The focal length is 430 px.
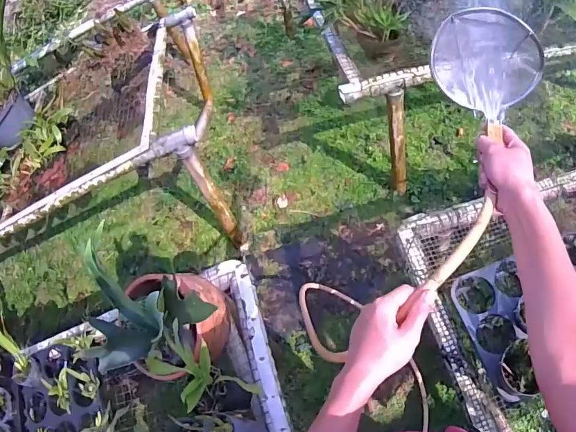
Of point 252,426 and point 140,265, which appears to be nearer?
point 252,426

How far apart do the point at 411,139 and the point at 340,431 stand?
1.693 m

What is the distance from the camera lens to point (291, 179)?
6.280 ft

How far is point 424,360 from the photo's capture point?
4.555ft

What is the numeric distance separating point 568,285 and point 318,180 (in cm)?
153.2

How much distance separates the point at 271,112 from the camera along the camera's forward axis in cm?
215.7

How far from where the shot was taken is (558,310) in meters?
0.376

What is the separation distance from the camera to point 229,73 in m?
2.409

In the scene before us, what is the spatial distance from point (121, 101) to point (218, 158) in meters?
0.951

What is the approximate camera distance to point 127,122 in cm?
243.1

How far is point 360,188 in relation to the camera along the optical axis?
1839 mm

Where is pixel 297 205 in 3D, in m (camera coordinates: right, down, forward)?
(0.041, -0.044, 1.830)

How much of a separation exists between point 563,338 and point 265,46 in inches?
93.50

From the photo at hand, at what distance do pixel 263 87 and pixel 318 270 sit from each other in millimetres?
1117

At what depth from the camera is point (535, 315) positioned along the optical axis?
40.3cm

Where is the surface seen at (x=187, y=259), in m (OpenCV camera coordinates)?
(-0.439, 0.183, 1.807)

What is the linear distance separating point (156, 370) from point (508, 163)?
0.757 m

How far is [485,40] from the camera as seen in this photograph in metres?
0.615

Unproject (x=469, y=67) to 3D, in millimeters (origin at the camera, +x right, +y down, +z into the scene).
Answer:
(293, -254, 637)
